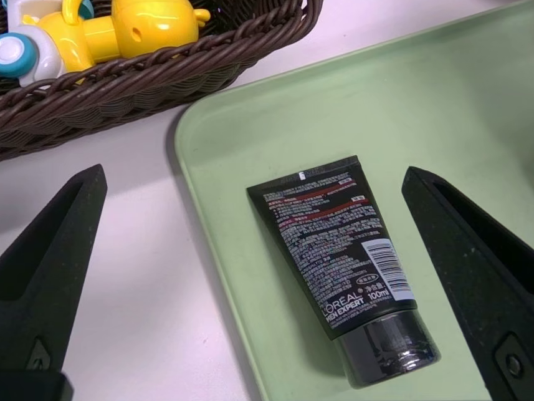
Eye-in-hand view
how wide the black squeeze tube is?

0.054 m

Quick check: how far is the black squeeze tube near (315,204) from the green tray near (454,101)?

0.136 m

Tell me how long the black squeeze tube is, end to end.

0.130 m

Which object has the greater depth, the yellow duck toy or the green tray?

The green tray

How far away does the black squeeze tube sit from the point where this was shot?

0.250 m

